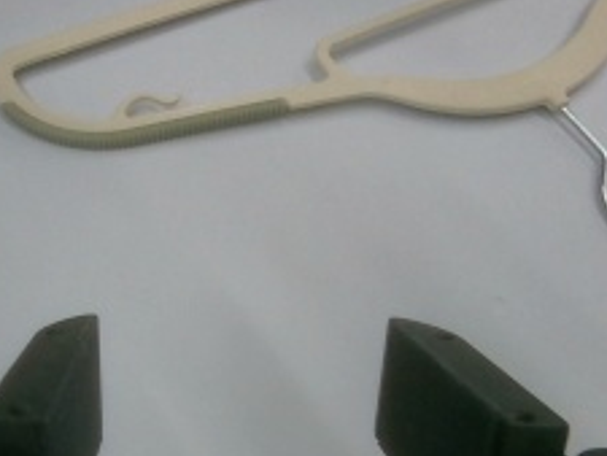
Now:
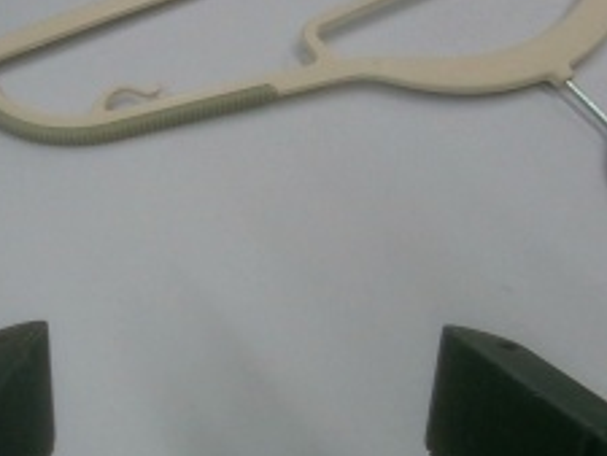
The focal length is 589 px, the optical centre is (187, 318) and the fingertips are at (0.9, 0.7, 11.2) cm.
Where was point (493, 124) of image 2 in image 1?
[492, 145]
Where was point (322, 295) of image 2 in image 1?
[325, 300]
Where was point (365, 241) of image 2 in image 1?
[367, 251]
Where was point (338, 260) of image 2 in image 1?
[341, 268]
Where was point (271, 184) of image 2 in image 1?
[280, 193]
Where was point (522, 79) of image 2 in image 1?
[520, 103]
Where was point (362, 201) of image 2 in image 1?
[366, 212]
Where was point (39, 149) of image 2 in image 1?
[61, 151]
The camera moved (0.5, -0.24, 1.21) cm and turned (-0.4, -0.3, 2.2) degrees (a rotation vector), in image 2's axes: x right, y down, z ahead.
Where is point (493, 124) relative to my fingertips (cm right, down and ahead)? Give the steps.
In image 1: (492, 145)
Lens distortion: small
Without the rotation = (492, 145) rotated by (0.4, 0.3, -2.2) degrees = (490, 128)
Shift in y = 128 - 124 = 4 px, too small to triangulate
Depth by eye ≈ 22.3 cm
Right of the camera = (x - centre x) × depth / focal length = (493 - 187) × 22.3 / 589 = 11.6 cm
Down from the camera = (y - centre y) × depth / focal length = (124 - 318) × 22.3 / 589 = -7.3 cm
From the fingertips = (right, down, depth) - fingertips = (11.6, -7.3, 22.3) - (0.9, 0.7, 11.2) = (10.7, -8.0, 11.1) cm
Between the fingers? no
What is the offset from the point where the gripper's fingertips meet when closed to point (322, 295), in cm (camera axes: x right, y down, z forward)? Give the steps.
In image 1: (325, 300)
Lens distortion: small
Without the rotation = (325, 300) rotated by (0.4, 0.3, -2.2) degrees = (327, 291)
Shift in x = 327 - 322 = 5 px, too small to triangulate
Depth by eye ≈ 19.6 cm
Right of the camera = (x - centre x) × depth / focal length = (322 - 187) × 19.6 / 589 = 4.5 cm
Down from the camera = (y - centre y) × depth / focal length = (295 - 318) × 19.6 / 589 = -0.8 cm
From the fingertips = (right, down, depth) - fingertips = (4.5, -0.8, 19.6) - (0.9, 0.7, 11.2) = (3.6, -1.5, 8.4) cm
Between the fingers? no
